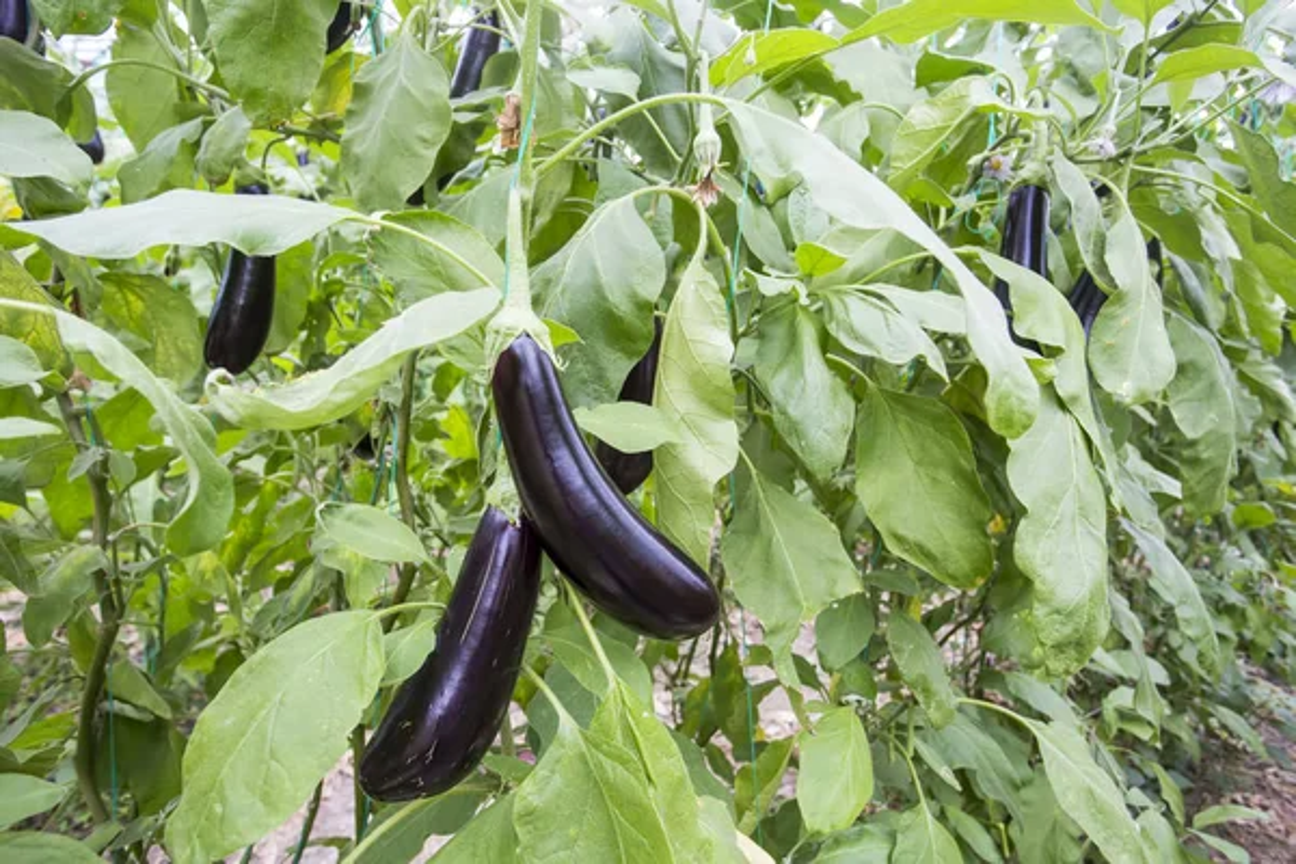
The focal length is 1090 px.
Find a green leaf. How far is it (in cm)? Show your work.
Pixel: (189, 225)
Edge pixels: (16, 230), (348, 217)
Size in pixels = sqrt((348 - 16)^2 + (230 - 217)^2) = 332 px
True size: about 19.3 cm
Depth = focal length * true size / size in pixels = 1090 * 19.3 / 332 = 63.4 cm
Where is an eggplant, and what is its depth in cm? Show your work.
Pixel: (590, 508)
Edge pixels: (495, 363), (679, 638)
Size in pixels = sqrt((679 - 495)^2 + (638 - 363)^2) = 331 px
True size: about 18.4 cm
Depth = focal length * true size / size in pixels = 1090 * 18.4 / 331 = 60.6 cm
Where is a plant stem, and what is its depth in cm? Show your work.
Pixel: (104, 627)
Edge pixels: (65, 394), (96, 821)
Size in pixels = sqrt((96 - 65)^2 + (821 - 394)^2) = 428 px
True size: about 41.9 cm
Depth = focal length * true size / size in pixels = 1090 * 41.9 / 428 = 106.7 cm
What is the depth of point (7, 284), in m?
0.821
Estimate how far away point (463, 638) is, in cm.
64.7
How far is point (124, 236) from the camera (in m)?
0.607
